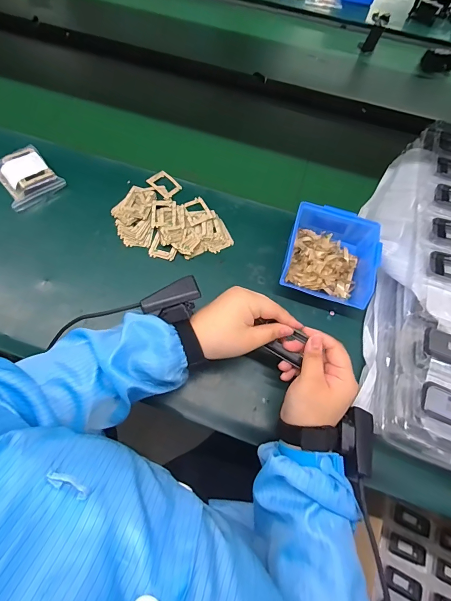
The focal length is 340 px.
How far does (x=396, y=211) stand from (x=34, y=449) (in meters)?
0.550

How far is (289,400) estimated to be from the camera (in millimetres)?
407

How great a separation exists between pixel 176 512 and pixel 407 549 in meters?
0.760

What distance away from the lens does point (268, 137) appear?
75.4 cm

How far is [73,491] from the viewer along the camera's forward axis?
253 millimetres

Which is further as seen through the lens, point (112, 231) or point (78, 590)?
point (112, 231)

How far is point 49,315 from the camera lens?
47.2 centimetres

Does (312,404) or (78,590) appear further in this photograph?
(312,404)

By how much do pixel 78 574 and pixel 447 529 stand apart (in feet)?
2.997

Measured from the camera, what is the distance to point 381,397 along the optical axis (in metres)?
0.445

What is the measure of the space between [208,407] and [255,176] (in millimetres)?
543

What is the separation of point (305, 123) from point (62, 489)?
78.1 centimetres

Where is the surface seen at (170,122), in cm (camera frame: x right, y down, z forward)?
(-12.7, -41.0, 72.1)

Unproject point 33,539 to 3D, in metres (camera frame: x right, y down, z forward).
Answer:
(-0.118, 0.143, 0.218)

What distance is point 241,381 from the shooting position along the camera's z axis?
473 millimetres

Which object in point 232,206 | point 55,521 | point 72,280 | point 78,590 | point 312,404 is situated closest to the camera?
point 78,590

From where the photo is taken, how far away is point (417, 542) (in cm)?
82.4

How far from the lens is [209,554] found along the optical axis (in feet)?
0.921

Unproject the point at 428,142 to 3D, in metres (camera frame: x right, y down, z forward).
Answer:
(0.334, -0.266, 0.555)

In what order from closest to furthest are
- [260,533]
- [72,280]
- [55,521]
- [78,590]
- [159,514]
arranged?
1. [78,590]
2. [55,521]
3. [159,514]
4. [260,533]
5. [72,280]

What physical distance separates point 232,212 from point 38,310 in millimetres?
333

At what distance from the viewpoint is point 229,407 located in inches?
18.16

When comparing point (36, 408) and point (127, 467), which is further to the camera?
point (36, 408)
